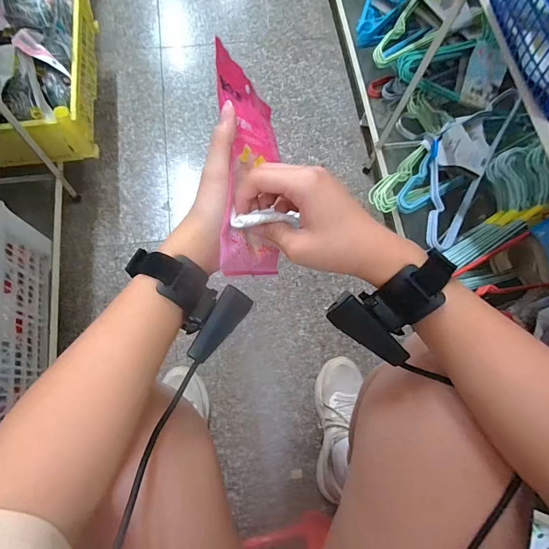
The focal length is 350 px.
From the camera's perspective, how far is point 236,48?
1043 millimetres

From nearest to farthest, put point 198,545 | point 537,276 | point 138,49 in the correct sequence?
point 198,545 < point 537,276 < point 138,49

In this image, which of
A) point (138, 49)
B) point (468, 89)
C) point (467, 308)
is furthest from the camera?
point (138, 49)

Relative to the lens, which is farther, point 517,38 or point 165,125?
point 165,125

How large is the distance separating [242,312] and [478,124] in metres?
0.731

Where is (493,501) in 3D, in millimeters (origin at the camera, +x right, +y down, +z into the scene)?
(167, 175, 274)

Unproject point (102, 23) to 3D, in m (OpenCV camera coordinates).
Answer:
(-0.514, -0.742, 1.032)

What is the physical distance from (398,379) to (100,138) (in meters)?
0.913

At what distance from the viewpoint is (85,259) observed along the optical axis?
777 millimetres

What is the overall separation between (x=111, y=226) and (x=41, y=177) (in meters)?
0.180

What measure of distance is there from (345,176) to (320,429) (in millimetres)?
614

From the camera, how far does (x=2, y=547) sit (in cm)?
16.0

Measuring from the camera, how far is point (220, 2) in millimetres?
1094

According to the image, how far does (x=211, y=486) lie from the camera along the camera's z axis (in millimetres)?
313

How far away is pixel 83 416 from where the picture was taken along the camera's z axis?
8.15 inches

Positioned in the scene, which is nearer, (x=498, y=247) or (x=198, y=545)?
(x=198, y=545)

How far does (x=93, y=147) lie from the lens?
2.445ft

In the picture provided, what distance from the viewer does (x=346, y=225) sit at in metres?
0.264

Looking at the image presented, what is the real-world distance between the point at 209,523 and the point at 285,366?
1.452 ft

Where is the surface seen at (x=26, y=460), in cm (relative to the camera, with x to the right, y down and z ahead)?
(-14.1, 10.6, 18.6)

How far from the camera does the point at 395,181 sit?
780mm

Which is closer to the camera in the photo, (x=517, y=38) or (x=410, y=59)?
(x=517, y=38)

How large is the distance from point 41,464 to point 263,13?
1.279 metres
